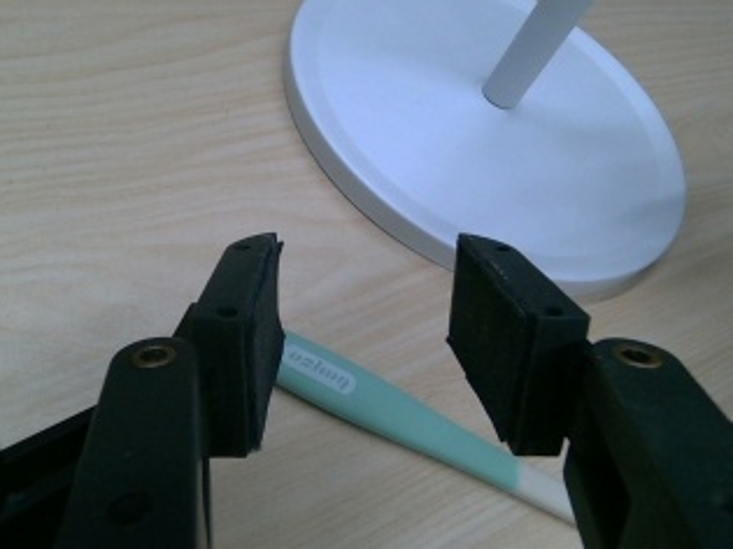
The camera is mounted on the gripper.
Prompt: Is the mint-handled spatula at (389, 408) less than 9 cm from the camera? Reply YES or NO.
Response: NO

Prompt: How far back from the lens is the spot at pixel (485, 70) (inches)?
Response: roughly 10.1 in

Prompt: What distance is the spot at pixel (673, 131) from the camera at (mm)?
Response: roughly 309 mm

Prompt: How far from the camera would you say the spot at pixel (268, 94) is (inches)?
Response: roughly 8.5 in

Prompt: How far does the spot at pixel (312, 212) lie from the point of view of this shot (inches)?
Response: roughly 7.6 in

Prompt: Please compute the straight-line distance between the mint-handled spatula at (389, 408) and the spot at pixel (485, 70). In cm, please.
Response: roughly 18.4 cm

